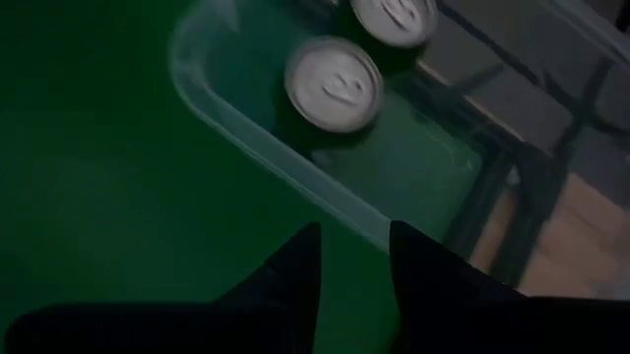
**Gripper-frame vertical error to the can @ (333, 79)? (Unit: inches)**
Up 1.7 in

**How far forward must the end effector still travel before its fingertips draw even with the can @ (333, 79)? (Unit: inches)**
3.6 in

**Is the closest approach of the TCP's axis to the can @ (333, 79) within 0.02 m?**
No

